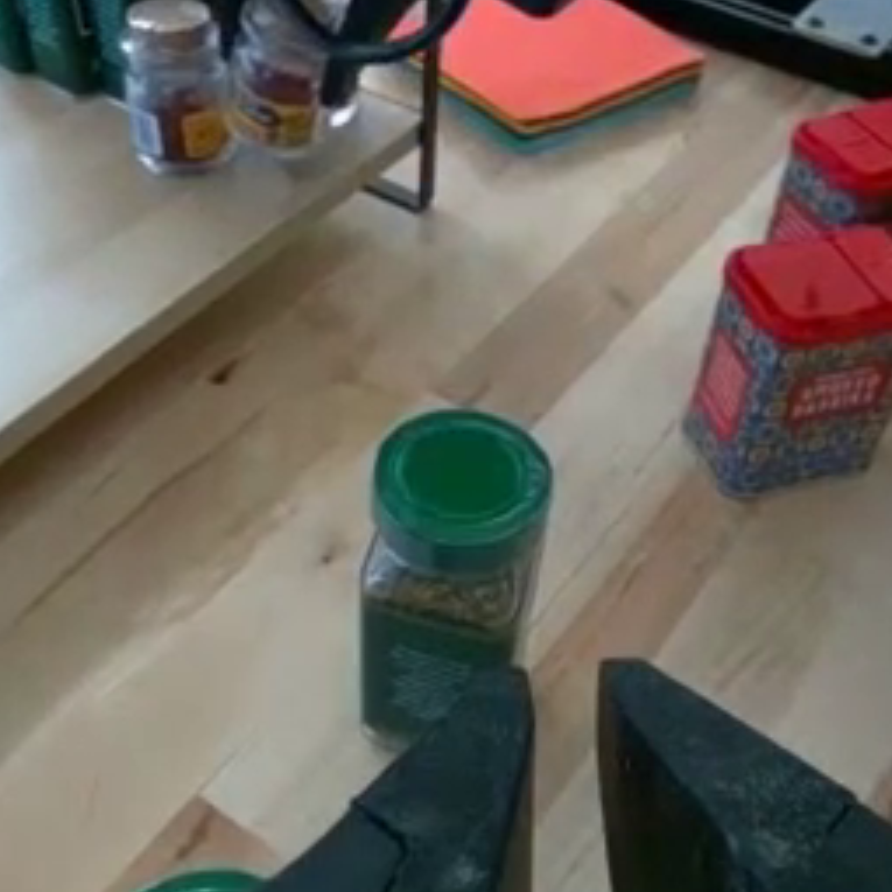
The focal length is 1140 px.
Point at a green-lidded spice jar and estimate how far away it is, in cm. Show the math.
Location: (463, 473)
Edge pixels: (362, 568), (532, 590)
Apparent span = √((532 − 362)² + (590 − 568)²) = 171 px
True span ≈ 4.4 cm
Distance = focal length × true span / apparent span = 1140 × 4.4 / 171 = 29.3 cm
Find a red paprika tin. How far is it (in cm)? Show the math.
Location: (830, 302)
Edge pixels: (783, 483), (850, 230)
Apparent span = √((850 − 783)² + (483 − 230)²) = 262 px
True span ≈ 9.1 cm
Distance = focal length × true span / apparent span = 1140 × 9.1 / 262 = 39.6 cm
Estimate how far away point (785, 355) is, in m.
0.365
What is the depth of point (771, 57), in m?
0.626
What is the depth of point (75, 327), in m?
0.398
